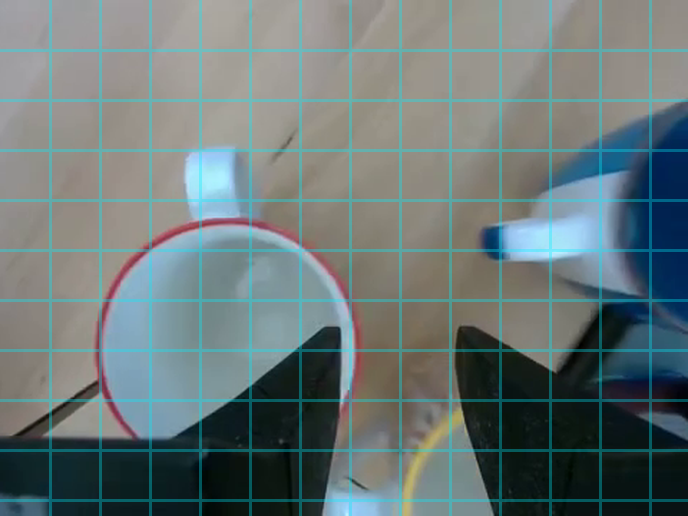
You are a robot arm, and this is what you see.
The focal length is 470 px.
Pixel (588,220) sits 173 millimetres from the camera.
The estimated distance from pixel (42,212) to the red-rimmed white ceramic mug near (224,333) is 145 millimetres.
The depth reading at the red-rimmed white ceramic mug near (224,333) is 256 millimetres.
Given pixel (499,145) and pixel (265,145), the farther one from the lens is pixel (265,145).
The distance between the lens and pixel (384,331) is 265 millimetres.
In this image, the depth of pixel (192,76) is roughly 292 millimetres.
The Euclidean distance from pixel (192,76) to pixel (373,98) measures 119 millimetres.
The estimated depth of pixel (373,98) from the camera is 257 millimetres.
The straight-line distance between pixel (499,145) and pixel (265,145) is 142 millimetres.
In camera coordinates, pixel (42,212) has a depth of 292 millimetres.
